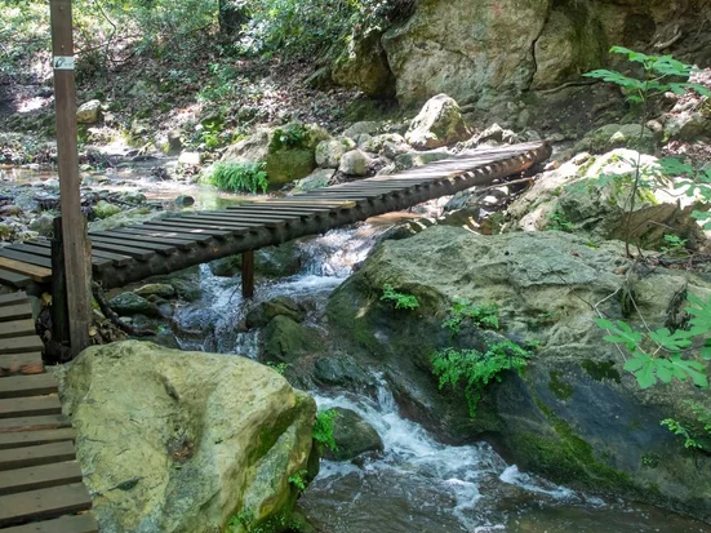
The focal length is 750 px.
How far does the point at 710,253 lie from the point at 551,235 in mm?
2320

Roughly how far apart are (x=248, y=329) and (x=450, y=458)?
7.80 ft

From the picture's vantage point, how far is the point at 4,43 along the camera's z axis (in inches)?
685

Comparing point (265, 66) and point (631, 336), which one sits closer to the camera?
point (631, 336)

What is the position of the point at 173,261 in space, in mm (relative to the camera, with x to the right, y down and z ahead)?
(-1428, -46, 5957)

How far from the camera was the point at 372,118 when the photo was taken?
44.1 feet

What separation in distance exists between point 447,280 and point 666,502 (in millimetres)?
2126

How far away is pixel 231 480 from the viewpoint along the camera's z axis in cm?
348

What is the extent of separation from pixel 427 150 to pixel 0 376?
27.4 ft

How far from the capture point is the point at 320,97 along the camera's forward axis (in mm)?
14656

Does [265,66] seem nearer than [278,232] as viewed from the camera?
No

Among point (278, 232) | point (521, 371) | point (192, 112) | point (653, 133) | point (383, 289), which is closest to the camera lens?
point (521, 371)

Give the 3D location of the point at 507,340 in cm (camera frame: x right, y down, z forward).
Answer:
(100, 48, 491)

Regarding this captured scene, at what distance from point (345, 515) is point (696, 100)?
8.06 meters

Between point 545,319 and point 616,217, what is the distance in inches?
112

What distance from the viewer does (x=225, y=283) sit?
7.95 meters

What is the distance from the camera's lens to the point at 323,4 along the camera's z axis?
49.3 ft

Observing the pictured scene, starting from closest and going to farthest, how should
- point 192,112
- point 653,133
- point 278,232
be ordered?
point 278,232 → point 653,133 → point 192,112

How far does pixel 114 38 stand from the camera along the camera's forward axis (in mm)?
19981

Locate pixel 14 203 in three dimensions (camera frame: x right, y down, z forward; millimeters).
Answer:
(-4543, -855, 10138)

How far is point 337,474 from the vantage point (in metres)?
4.62

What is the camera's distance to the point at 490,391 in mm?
4890
